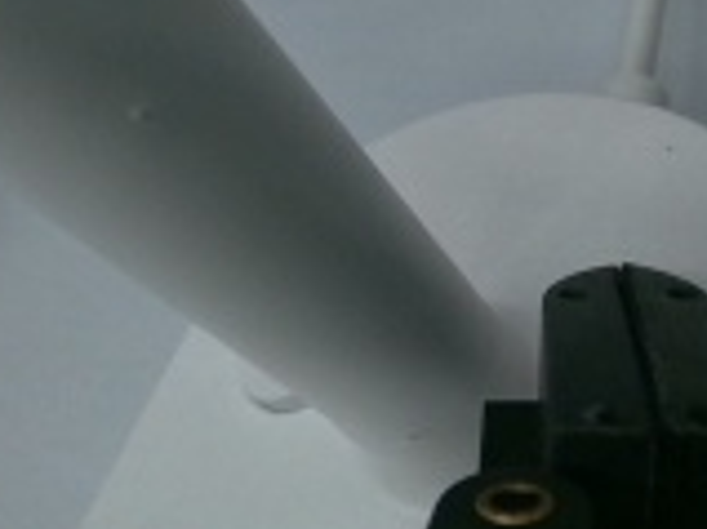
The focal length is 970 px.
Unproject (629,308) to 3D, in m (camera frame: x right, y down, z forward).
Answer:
(0.027, 0.004, 0.090)

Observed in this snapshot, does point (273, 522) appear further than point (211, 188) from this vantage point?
Yes

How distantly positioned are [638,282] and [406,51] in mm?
119

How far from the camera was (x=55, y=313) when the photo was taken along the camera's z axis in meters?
0.216

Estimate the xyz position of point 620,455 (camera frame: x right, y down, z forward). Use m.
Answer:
(0.020, 0.014, 0.070)

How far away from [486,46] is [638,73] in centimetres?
3.7

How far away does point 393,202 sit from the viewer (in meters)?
0.083

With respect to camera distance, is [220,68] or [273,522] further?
[273,522]

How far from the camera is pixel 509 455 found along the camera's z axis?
82 millimetres

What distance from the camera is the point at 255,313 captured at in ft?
0.277

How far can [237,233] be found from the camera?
7.6 centimetres

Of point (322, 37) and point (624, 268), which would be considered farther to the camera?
point (322, 37)

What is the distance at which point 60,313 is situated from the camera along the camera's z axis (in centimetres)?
21.5

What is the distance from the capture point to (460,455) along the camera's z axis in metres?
0.092

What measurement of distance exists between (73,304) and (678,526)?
16.7 centimetres

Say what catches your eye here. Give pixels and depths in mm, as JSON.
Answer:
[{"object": "stem", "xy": [64, 77], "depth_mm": 63}]

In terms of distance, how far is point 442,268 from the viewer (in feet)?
0.274

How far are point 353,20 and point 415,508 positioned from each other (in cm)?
13.5
